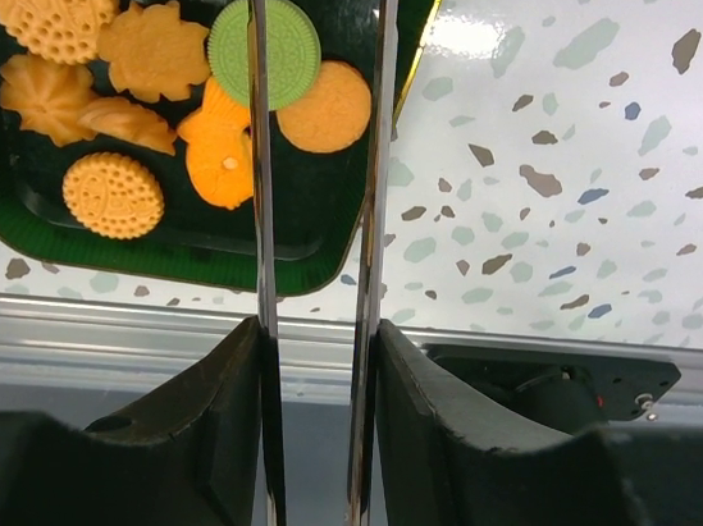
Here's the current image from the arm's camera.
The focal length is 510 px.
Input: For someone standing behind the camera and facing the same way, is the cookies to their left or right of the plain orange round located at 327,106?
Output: Left
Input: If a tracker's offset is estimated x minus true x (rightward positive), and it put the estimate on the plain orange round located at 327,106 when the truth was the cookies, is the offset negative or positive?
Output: Positive
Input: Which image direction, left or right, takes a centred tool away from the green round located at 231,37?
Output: Right
